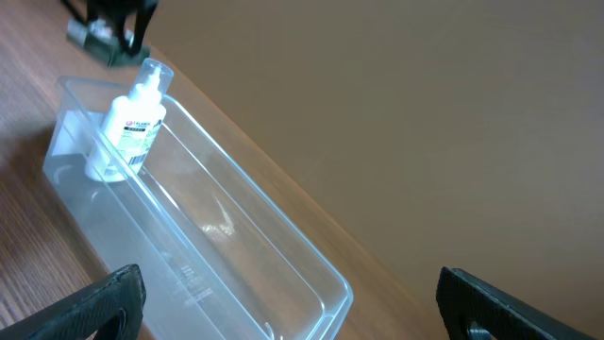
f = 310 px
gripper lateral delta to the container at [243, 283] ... left by 64 mm
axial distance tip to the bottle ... 224 mm
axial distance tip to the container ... 191 mm
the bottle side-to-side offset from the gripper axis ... left by 167 mm
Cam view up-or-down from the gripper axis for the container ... down
